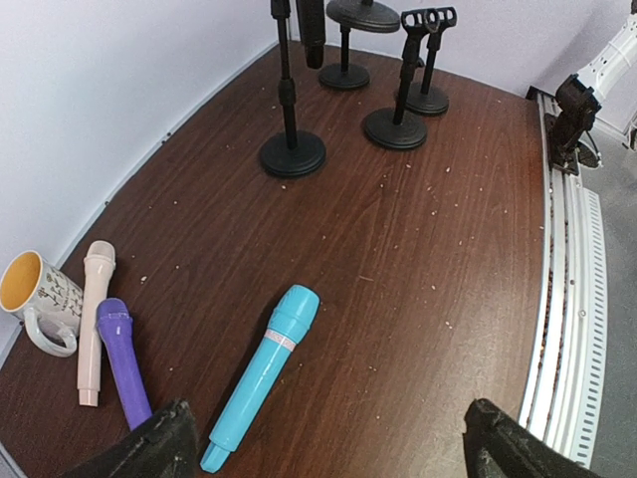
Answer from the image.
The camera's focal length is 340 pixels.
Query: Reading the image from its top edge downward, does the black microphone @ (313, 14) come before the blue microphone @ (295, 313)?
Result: Yes.
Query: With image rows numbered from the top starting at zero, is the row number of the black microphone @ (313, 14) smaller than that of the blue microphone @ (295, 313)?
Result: Yes.
